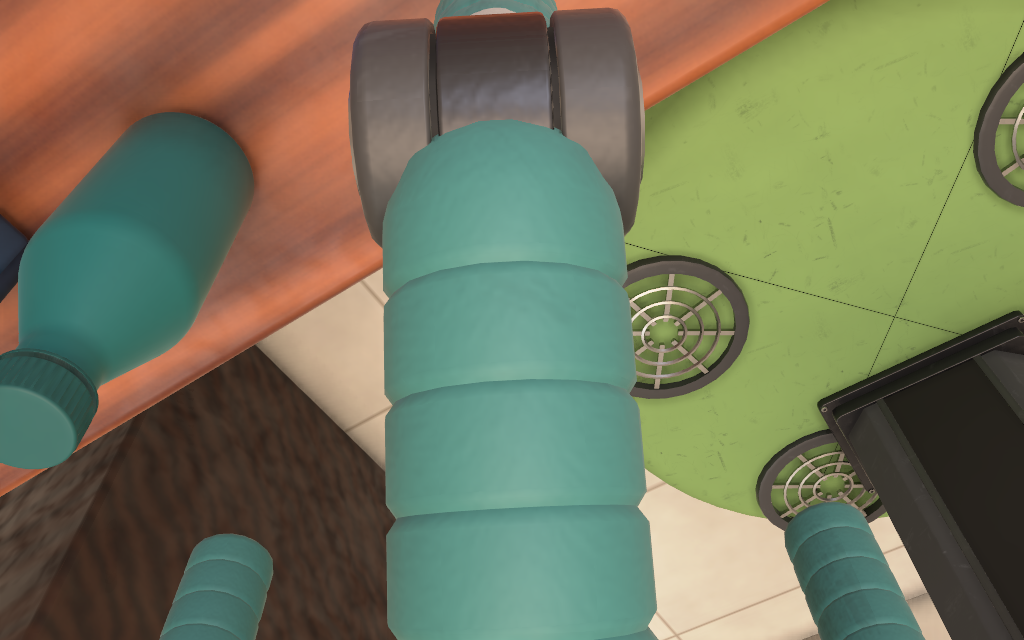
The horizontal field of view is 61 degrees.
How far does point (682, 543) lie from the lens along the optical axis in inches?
47.25

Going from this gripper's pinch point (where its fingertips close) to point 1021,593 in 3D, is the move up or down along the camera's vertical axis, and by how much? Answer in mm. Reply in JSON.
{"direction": "down", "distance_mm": 160}

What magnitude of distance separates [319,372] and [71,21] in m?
0.69

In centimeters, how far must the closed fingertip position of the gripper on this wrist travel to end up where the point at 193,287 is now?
20.8

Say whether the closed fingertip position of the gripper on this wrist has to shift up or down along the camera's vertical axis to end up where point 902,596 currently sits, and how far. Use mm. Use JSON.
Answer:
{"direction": "down", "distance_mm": 29}

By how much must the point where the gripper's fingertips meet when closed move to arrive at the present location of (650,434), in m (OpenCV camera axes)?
(0.121, 0.088, 0.634)

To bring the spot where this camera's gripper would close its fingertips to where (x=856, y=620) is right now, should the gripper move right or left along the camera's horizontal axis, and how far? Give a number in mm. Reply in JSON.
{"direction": "right", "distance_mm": 49}

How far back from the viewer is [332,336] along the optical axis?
3.239ft

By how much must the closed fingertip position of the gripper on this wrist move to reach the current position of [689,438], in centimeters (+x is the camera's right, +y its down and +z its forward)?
(15.6, 9.2, 63.6)

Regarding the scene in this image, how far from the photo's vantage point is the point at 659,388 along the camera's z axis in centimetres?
72.7

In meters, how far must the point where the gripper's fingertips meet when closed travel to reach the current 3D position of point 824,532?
0.05

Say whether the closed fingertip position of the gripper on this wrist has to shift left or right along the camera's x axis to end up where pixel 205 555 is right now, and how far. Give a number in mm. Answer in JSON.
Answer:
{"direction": "left", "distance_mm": 51}

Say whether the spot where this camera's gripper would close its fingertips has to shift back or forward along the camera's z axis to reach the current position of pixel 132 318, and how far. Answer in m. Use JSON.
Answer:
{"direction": "forward", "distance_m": 0.148}

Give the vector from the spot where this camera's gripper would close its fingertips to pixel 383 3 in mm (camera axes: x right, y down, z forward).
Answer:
(-52, -140, 214)

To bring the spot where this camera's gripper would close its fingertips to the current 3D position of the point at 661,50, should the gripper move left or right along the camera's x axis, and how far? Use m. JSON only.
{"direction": "right", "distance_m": 0.061}

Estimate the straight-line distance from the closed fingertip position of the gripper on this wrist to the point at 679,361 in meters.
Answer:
0.59

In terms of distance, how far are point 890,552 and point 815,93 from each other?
858 millimetres

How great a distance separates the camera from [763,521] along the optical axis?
1179mm

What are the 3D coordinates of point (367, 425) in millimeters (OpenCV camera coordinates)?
(-177, 129, 1064)

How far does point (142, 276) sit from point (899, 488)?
577 mm
